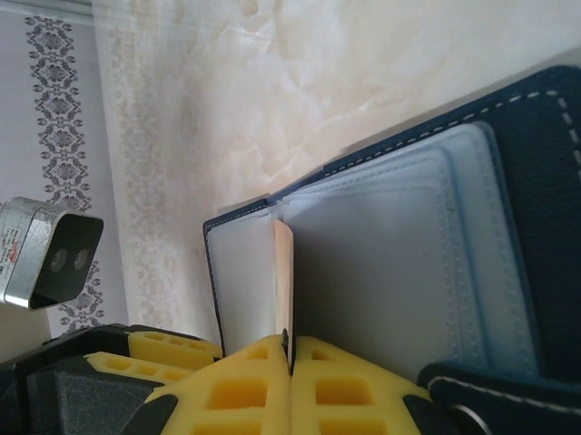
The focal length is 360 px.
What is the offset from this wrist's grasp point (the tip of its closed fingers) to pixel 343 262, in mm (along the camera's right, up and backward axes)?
(15, 24, -10)

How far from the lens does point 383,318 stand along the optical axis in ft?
0.297

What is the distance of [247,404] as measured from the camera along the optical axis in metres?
0.071

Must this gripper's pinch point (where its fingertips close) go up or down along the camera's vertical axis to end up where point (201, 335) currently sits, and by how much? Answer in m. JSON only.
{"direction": "down", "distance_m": 0.041}

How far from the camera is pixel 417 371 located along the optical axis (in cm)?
8.3

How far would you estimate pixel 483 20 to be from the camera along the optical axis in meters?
0.063

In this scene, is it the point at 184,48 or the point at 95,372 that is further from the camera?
the point at 184,48

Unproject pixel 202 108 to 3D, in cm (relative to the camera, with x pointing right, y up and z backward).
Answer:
(-4.7, 6.0, -18.9)

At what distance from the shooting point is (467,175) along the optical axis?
0.066 m

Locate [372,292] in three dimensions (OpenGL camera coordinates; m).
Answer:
(0.021, -0.018, -0.093)

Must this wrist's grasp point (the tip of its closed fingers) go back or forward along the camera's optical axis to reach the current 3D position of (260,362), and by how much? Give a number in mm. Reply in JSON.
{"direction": "back", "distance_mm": 17}

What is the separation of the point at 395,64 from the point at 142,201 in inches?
13.74

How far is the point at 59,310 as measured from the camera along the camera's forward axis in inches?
24.81

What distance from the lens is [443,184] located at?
71 mm

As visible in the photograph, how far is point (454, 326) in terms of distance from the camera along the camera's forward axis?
7.3 cm

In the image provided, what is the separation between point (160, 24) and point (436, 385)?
0.273 m

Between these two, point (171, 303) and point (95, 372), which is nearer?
point (95, 372)

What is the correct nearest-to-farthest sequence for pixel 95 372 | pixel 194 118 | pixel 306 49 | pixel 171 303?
pixel 306 49 < pixel 95 372 < pixel 194 118 < pixel 171 303

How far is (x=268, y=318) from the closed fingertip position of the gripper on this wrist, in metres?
0.050

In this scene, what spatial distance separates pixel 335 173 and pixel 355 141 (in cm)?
1.2

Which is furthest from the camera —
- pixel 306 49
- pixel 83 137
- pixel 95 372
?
pixel 83 137

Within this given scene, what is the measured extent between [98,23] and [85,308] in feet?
1.605

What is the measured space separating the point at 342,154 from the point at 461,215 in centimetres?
3.9

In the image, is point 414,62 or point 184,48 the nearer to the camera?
point 414,62

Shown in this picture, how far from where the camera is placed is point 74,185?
65.2 cm

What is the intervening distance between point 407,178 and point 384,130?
1.4cm

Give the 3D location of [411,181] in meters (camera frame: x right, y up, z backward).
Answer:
(0.027, 0.009, -0.078)
